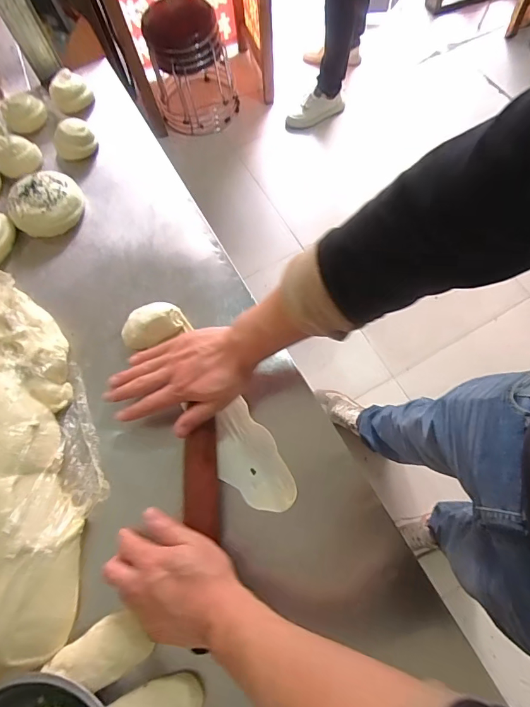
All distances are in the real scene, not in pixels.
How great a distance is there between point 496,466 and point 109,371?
0.542m

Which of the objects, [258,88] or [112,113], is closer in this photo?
[112,113]

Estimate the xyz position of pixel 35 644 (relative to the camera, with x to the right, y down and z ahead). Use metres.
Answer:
(-0.249, 0.316, 0.478)

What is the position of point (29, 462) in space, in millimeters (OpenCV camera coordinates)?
(-278, 128, 512)

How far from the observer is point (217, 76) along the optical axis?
74.96 inches

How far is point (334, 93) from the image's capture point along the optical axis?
183.6 cm

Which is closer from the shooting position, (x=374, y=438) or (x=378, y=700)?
(x=378, y=700)

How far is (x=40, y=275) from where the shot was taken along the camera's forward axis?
65.2cm

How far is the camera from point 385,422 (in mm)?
1133

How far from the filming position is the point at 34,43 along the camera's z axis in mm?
728

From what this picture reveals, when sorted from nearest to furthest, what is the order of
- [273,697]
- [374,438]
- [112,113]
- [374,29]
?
[273,697], [112,113], [374,438], [374,29]

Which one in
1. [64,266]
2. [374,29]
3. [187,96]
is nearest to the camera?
[64,266]

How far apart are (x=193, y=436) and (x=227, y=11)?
84.30 inches

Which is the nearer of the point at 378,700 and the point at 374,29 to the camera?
the point at 378,700

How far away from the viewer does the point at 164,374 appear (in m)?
0.516

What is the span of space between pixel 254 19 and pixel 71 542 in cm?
207.3

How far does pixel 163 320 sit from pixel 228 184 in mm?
1445

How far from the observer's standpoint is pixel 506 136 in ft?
0.830

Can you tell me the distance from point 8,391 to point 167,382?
19.0cm

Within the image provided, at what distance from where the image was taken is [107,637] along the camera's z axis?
47.7 cm

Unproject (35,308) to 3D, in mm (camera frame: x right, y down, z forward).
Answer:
(-315, -62, 586)

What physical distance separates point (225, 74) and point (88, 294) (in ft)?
5.687

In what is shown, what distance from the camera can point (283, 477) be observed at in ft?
1.759
